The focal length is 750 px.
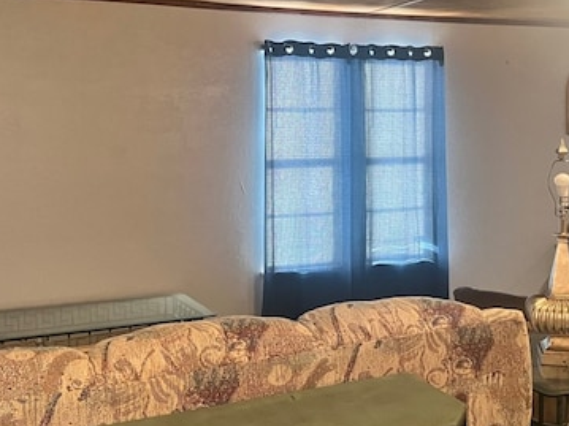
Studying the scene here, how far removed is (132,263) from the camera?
4448 millimetres

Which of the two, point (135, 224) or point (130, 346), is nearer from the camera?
point (130, 346)

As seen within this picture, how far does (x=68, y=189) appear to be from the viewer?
4257mm

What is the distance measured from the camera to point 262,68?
4.70 m

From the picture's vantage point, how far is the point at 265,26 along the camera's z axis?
4695 mm

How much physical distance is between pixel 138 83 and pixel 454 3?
6.47 ft

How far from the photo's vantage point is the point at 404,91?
504 centimetres

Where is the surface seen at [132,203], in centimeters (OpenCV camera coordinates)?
(-89, -6, 442)

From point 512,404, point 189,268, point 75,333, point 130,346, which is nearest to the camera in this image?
point 130,346

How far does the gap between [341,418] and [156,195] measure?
2877 millimetres

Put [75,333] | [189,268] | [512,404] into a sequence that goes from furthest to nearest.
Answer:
[189,268] > [75,333] > [512,404]

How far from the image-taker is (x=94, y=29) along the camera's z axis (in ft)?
13.9

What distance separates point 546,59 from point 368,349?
4.15 metres

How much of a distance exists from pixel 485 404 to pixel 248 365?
2.48ft

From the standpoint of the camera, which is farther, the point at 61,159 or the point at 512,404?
the point at 61,159

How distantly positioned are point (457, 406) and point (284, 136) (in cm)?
303

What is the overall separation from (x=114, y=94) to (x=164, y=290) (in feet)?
3.94

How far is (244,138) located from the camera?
4687mm

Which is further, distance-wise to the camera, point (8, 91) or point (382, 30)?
point (382, 30)

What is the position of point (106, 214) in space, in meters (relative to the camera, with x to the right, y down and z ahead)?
(-1.02, 0.01, 4.36)

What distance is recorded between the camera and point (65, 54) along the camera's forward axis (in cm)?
419

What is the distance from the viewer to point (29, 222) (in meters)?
4.19

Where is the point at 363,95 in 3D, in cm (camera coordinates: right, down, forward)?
(52, -77, 491)
